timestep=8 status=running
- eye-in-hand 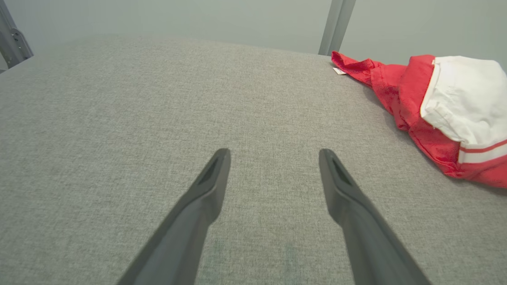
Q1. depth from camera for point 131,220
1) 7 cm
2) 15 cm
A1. 2

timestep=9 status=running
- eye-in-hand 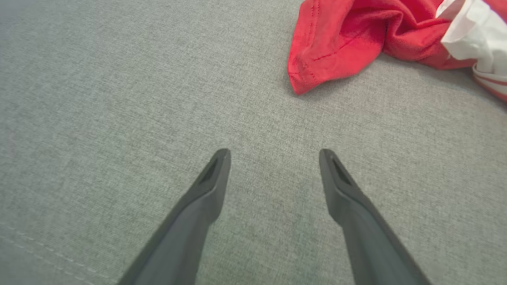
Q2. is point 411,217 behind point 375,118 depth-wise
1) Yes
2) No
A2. 2

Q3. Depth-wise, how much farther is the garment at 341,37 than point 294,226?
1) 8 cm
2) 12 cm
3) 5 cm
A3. 3

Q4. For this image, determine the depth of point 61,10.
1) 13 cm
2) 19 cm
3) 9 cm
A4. 2

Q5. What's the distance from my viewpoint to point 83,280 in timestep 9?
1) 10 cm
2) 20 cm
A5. 1

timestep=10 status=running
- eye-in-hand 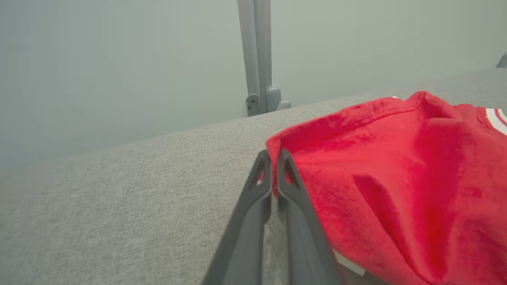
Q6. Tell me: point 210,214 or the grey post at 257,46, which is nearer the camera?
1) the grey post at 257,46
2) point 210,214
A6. 2

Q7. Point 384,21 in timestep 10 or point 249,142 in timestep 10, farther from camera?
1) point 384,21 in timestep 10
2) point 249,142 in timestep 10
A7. 1

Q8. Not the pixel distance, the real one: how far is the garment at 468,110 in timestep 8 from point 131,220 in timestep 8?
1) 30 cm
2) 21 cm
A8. 1

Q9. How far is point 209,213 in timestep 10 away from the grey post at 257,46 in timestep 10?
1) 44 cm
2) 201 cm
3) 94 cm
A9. 1

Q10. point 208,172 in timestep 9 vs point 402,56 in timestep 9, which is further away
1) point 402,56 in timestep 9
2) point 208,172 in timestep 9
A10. 1

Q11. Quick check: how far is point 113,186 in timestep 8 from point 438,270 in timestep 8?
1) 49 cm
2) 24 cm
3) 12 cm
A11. 2

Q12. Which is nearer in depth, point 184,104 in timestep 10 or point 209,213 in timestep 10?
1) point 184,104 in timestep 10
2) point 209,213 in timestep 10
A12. 2

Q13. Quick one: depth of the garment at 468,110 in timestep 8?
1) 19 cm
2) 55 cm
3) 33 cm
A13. 1

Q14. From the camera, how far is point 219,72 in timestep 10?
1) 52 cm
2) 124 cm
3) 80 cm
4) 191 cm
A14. 1

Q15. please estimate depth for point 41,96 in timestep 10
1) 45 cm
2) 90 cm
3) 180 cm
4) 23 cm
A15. 1

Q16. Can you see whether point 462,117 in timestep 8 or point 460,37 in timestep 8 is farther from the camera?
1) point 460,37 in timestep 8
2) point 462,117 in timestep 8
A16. 1

